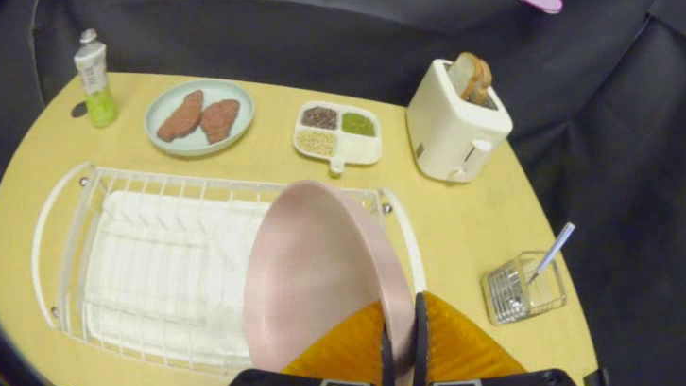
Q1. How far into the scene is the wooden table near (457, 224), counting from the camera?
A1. 19.3 inches

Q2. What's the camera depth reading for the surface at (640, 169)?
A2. 21.0 inches

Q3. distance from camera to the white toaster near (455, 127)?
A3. 17.8 inches

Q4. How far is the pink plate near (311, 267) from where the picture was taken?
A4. 9.4 inches

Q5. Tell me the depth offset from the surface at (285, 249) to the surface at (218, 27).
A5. 11.0 inches

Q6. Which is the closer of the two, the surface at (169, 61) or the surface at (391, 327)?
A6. the surface at (391, 327)

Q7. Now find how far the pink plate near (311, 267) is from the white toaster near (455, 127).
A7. 13.8 inches

